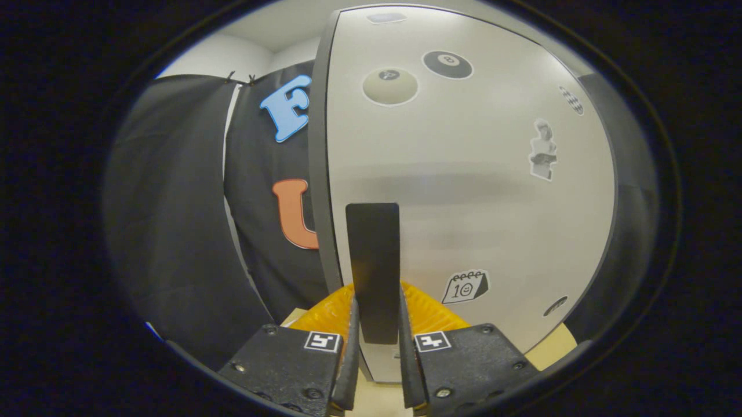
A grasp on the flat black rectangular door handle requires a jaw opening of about 0.029m.
